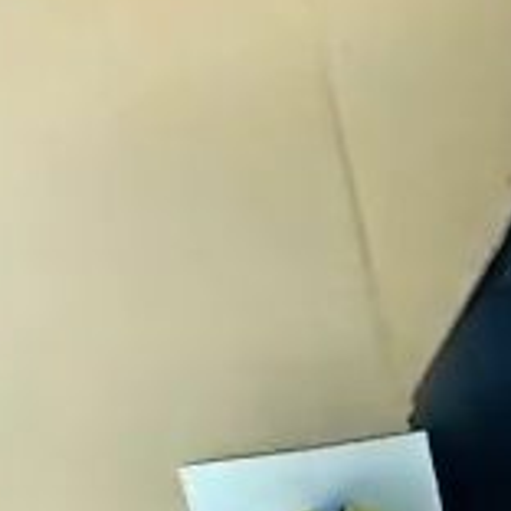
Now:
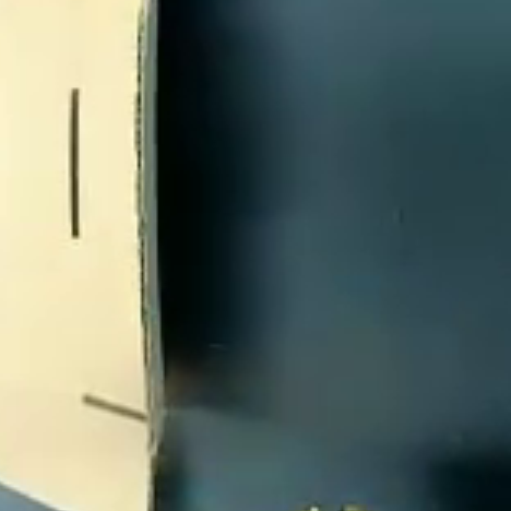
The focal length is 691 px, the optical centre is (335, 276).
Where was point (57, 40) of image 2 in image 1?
out of view
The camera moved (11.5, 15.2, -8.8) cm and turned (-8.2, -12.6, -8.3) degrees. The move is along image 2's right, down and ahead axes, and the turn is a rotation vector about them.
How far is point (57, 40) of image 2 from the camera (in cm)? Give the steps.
In image 1: out of view, so can't triangulate
Depth by eye ≈ 19.7 cm
